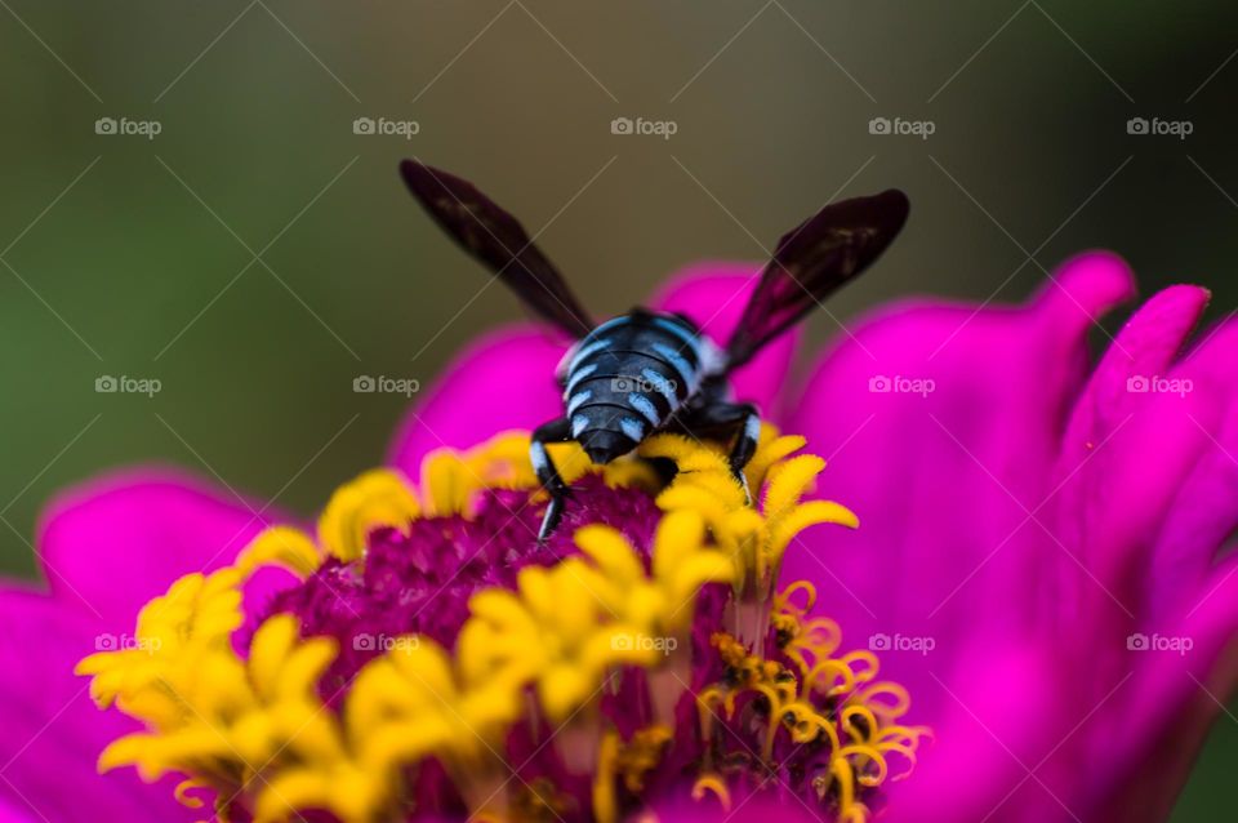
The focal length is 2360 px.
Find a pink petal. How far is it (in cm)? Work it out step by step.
Location: (947, 466)
Edges: (885, 663), (1078, 257)
Size in pixels = √((1078 − 885)² + (663 − 257)²) = 450 px
Actual size ≈ 1.5 cm
Distance = focal length × actual size / size in pixels = 2360 × 1.5 / 450 = 7.9 cm
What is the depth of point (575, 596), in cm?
6.6
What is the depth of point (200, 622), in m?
0.07
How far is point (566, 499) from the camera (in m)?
0.07
